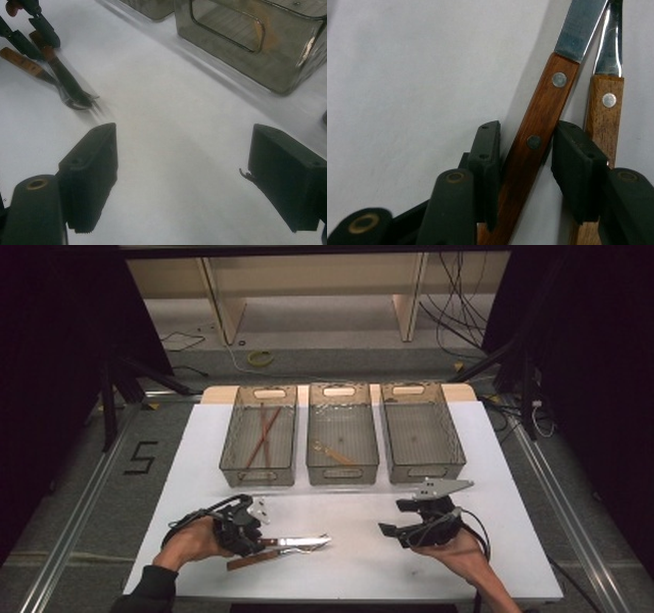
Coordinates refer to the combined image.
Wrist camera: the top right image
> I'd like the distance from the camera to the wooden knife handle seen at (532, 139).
The wooden knife handle seen at (532, 139) sits 9.6 cm from the camera.
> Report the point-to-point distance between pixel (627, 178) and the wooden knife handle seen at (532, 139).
From pixel (627, 178) to the wooden knife handle seen at (532, 139) it is 4.0 cm.
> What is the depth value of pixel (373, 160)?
Judging by eye, pixel (373, 160) is 11.6 cm from the camera.
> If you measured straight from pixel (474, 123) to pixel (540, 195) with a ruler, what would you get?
A straight line from pixel (474, 123) to pixel (540, 195) would be 4.6 cm long.
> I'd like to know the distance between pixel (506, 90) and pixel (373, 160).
The distance from pixel (506, 90) to pixel (373, 160) is 7.3 cm.
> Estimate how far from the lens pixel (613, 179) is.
Measured from the camera, pixel (613, 179) is 6.3 cm away.
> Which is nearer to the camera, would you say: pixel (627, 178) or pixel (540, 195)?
Between pixel (540, 195) and pixel (627, 178), the nearer to the camera turns out to be pixel (627, 178).
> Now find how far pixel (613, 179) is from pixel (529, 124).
Pixel (529, 124) and pixel (613, 179) sit about 4.3 cm from each other.
